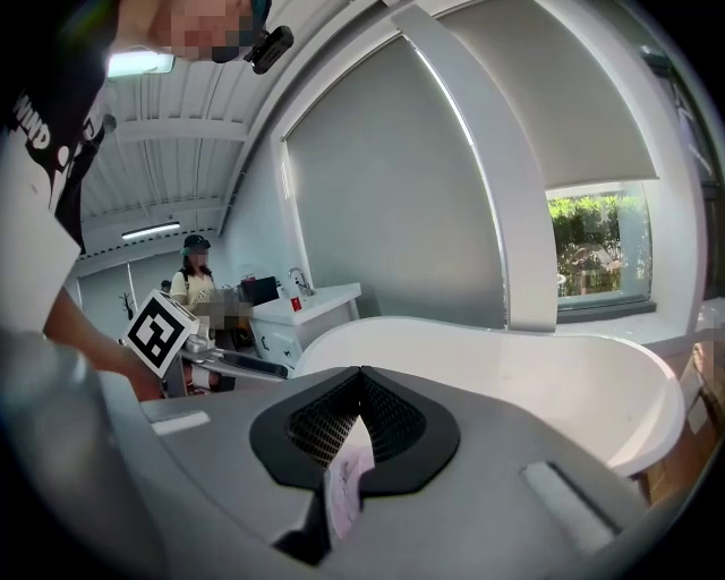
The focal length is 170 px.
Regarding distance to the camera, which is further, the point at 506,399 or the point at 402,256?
the point at 402,256

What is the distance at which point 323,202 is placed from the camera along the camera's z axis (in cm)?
126.8

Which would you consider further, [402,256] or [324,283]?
[324,283]

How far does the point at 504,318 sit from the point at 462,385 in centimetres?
38.8

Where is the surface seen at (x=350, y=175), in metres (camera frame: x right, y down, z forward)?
(-0.097, -0.758, 1.056)

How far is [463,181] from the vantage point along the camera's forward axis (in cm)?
68.3

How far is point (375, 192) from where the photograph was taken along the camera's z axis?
0.983 m

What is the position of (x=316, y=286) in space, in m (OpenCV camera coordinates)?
(-0.452, 0.004, 1.576)

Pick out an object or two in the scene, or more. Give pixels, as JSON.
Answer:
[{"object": "pale slip", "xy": [344, 482]}]

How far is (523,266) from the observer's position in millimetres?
509

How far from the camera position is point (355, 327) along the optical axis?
2.605 feet

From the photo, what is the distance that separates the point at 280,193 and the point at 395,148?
1148mm

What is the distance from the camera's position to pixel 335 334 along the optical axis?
72.7 centimetres

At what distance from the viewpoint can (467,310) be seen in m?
0.825

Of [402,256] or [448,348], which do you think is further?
[402,256]

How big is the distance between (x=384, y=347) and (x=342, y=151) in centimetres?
130.7

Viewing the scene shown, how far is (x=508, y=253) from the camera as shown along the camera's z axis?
538mm

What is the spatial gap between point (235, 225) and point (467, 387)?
12.097 feet
